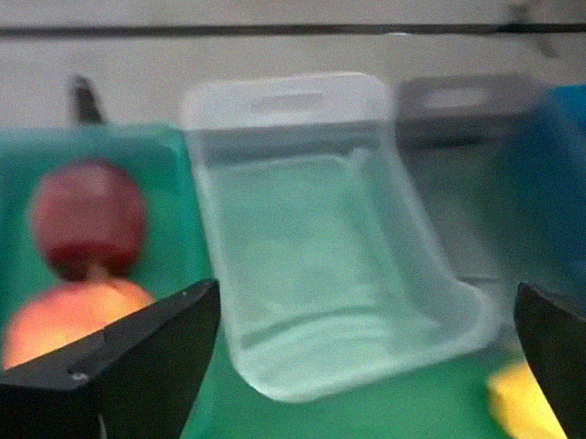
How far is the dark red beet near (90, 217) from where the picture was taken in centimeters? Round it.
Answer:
24 cm
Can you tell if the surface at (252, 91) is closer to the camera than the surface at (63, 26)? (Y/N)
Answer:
Y
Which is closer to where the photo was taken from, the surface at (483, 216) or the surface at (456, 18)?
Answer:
the surface at (483, 216)
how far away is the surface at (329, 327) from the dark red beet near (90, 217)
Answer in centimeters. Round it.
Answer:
17 cm
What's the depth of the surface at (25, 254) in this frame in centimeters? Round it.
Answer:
28 cm
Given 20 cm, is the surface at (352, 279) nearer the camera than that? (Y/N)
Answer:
N
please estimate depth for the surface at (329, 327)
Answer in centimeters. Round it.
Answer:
29 cm
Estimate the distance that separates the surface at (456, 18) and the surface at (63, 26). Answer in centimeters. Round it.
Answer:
156 cm
